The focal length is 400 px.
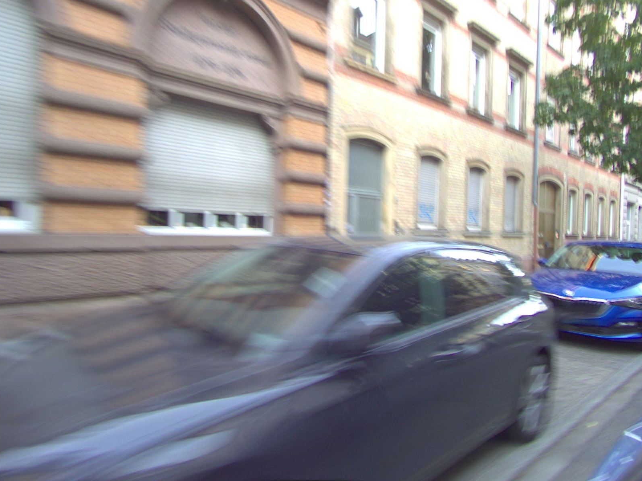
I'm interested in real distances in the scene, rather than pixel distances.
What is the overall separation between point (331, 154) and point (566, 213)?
12911 millimetres

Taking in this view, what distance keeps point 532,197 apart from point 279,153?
1079 centimetres

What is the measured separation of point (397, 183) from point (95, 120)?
6342 millimetres

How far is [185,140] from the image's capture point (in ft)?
21.3

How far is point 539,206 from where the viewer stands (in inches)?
577

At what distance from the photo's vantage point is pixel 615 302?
520 centimetres

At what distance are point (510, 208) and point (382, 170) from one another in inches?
244

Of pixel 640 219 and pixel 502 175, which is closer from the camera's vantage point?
pixel 502 175

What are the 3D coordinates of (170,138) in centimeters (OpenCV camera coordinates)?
(-240, -157, 633)

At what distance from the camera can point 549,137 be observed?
15.8 m

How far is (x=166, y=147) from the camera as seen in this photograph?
246 inches

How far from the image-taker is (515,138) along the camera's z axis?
13254 mm

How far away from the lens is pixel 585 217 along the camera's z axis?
17.9m

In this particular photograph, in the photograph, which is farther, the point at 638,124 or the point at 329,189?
the point at 638,124

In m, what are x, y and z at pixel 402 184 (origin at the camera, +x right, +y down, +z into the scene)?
(1.93, -1.27, 9.47)

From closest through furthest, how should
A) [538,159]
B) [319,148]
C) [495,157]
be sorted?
[319,148] → [495,157] → [538,159]

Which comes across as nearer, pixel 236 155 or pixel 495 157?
pixel 236 155

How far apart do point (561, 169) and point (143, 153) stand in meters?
16.1

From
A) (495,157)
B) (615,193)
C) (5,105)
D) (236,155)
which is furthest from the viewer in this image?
(615,193)

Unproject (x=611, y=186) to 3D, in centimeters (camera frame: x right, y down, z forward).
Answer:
(1483, -263, 2045)

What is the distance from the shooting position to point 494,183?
40.9 feet

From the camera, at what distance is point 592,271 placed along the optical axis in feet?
19.5

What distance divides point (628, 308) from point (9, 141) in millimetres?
8054
